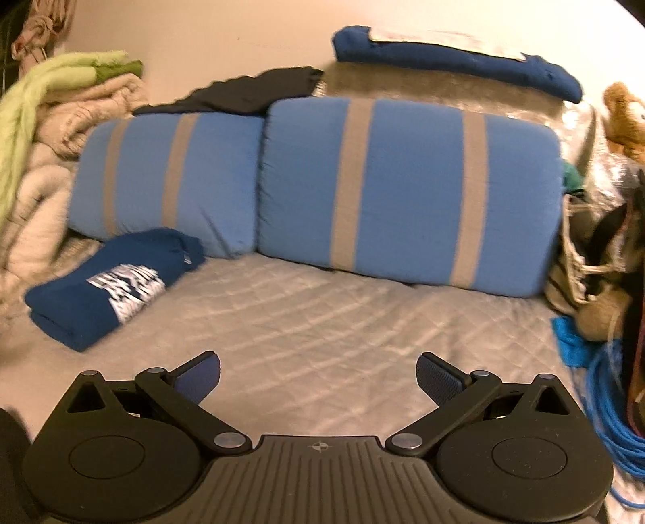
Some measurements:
Estimate the distance that separates the plain wall near (241, 32) and the T-shirt near (113, 282).
1. 285 cm
2. 521 cm
3. 85 cm
4. 156 cm
3.
The spot at (226, 158) and the spot at (382, 207): distance?
1. 17 cm
2. 34 cm
3. 140 cm
4. 69 cm
2.
Nearer to camera: the T-shirt near (113, 282), or the plain wall near (241, 32)?
1. the T-shirt
2. the plain wall
1.
Can you measure the spot at (474, 353) to the spot at (574, 290)?
1. 43 cm
2. 25 cm
2.
What is the depth value of the spot at (276, 34)?
1. 47 cm
2. 68 cm
2.
How much distance separates the camera from the spot at (382, 207)?
1. 32 cm
2. 20 cm
3. 51 cm
4. 83 cm
3.
